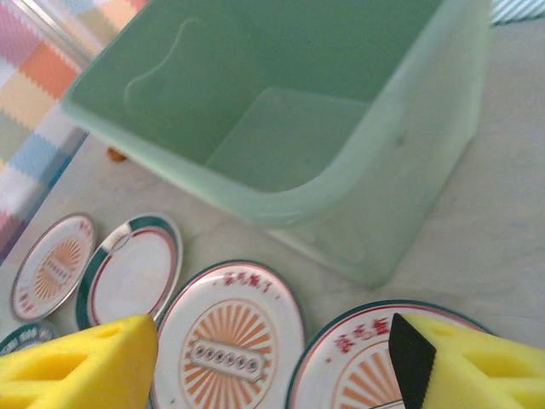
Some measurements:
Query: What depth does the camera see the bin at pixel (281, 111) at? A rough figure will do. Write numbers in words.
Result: Four hundred seventy-one millimetres
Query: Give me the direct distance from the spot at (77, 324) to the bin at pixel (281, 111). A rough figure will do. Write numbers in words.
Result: Three hundred ninety-five millimetres
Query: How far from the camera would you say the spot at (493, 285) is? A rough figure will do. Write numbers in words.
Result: Two hundred fifty-six millimetres
